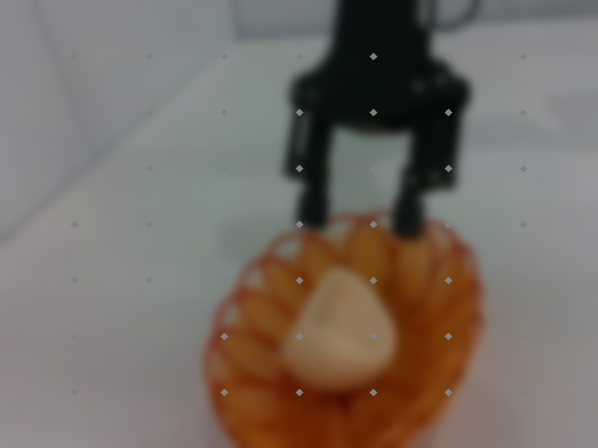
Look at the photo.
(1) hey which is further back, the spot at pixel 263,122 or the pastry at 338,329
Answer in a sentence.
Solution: Of the spot at pixel 263,122 and the pastry at 338,329, the camera is farther from the spot at pixel 263,122.
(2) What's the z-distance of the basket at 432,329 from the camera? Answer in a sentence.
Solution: Looking through the camera, the basket at 432,329 is about 317 mm away.
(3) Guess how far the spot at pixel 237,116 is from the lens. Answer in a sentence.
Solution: From where the picture was taken, the spot at pixel 237,116 is about 633 mm away.
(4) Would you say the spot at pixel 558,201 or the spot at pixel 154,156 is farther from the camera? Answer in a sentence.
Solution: Comparing the spot at pixel 154,156 and the spot at pixel 558,201, the more distant object is the spot at pixel 154,156.
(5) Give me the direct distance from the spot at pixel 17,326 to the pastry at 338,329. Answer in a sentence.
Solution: The estimated distance from the pastry at 338,329 to the spot at pixel 17,326 is 243 mm.
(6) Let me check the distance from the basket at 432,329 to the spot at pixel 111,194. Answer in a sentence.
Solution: distance from the basket at 432,329 to the spot at pixel 111,194 is roughly 333 mm
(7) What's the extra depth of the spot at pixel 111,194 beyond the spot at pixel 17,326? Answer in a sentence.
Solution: From the viewpoint, the spot at pixel 111,194 is farther than the spot at pixel 17,326 by approximately 131 mm.
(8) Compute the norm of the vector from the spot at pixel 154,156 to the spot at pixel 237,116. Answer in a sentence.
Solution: Measured point to point, the spot at pixel 154,156 and the spot at pixel 237,116 are 108 mm apart.
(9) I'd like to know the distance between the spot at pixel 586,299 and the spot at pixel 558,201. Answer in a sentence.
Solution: The 3D distance between the spot at pixel 586,299 and the spot at pixel 558,201 comes to 105 mm.
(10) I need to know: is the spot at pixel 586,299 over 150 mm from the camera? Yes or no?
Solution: Yes
